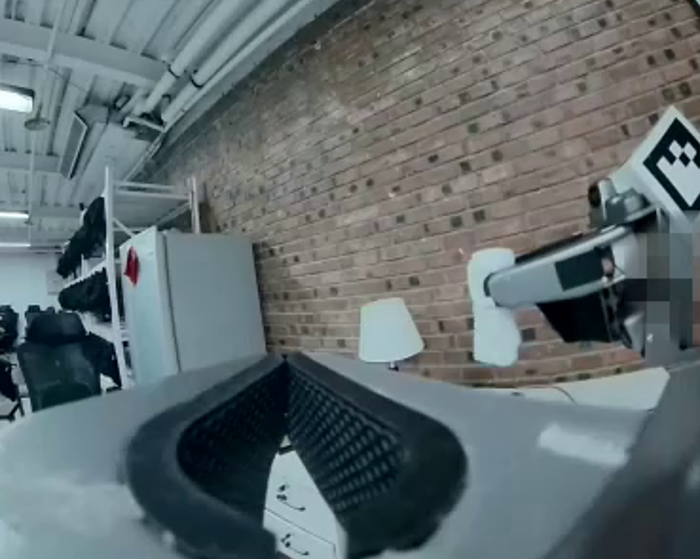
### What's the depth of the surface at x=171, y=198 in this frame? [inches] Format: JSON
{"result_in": 60.1}

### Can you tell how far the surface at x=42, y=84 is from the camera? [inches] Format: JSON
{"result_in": 32.8}

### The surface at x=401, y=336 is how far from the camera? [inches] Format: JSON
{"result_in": 36.7}

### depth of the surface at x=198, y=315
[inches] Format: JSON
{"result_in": 44.6}

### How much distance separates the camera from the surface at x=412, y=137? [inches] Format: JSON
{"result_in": 39.1}

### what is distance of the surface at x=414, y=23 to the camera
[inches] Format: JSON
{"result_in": 34.5}

